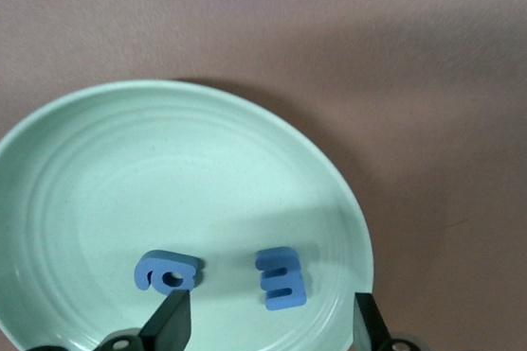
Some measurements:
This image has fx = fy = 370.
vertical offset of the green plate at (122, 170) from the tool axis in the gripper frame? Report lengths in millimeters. up: 64
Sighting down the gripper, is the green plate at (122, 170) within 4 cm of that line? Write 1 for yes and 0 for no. 0
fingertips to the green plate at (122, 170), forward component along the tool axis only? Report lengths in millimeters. 29
